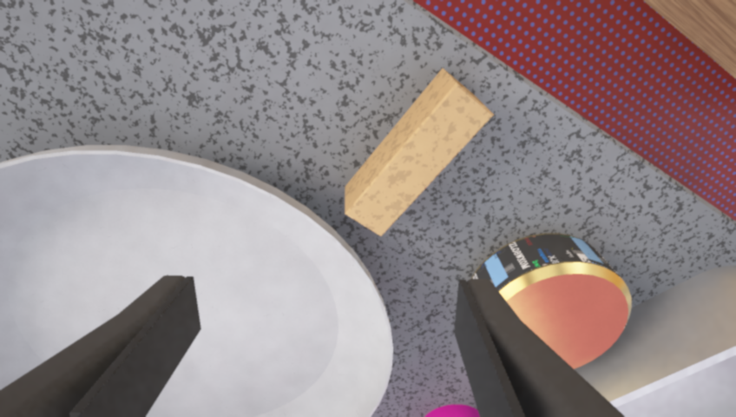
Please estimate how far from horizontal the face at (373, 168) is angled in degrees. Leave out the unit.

90

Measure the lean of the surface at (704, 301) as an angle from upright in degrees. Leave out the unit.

0

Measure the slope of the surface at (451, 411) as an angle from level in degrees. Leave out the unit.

84

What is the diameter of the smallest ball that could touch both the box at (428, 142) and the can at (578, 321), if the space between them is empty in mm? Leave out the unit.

71

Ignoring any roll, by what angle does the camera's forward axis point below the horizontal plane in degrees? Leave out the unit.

60

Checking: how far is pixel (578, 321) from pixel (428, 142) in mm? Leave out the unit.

135

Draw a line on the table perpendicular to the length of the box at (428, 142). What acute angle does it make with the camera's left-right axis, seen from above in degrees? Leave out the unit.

42

